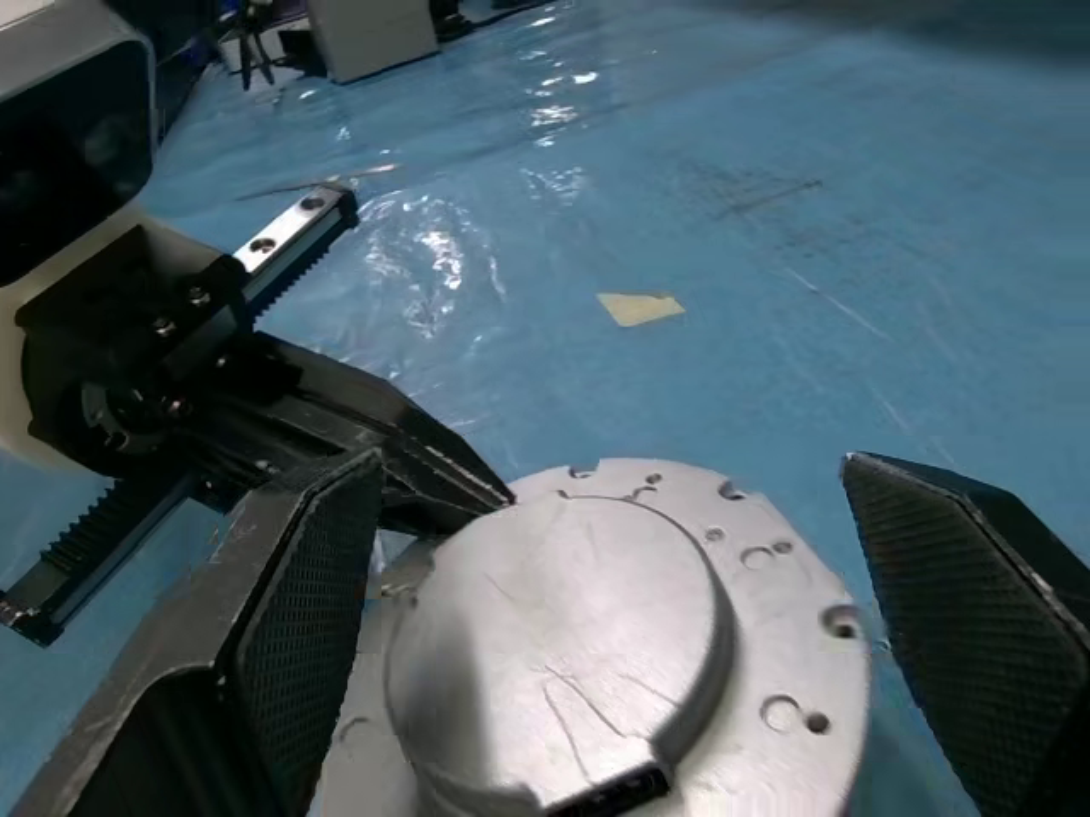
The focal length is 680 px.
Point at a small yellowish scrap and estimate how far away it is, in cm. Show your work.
Location: (639, 308)
Endpoints: (605, 308), (683, 308)
Apparent size = 683 - 605 = 78 px
Physical size ≈ 3.0 cm
Distance = focal length × physical size / apparent size = 680 × 3.0 / 78 = 26.2 cm
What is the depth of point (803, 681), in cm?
9.2
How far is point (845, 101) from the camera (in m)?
0.383
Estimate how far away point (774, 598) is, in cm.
10.4
